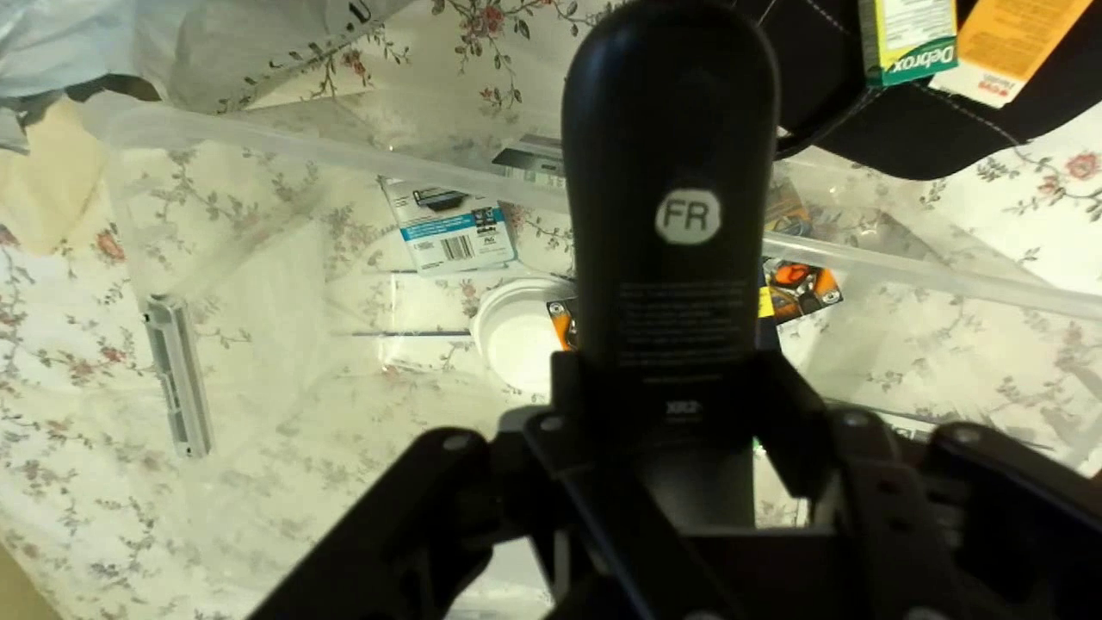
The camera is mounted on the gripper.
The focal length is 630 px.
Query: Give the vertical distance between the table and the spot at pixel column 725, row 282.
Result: Its height is 40.9cm.
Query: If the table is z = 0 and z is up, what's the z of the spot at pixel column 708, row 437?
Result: It's 41.9cm up.
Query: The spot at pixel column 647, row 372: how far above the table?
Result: Its height is 41.8cm.
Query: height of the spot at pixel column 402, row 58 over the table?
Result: Its height is 0.0cm.
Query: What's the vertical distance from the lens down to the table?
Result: The camera is at 54.2cm.
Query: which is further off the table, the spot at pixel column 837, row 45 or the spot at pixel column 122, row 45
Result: The spot at pixel column 122, row 45 is higher.
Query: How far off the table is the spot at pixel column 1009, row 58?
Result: It's 9.8cm up.
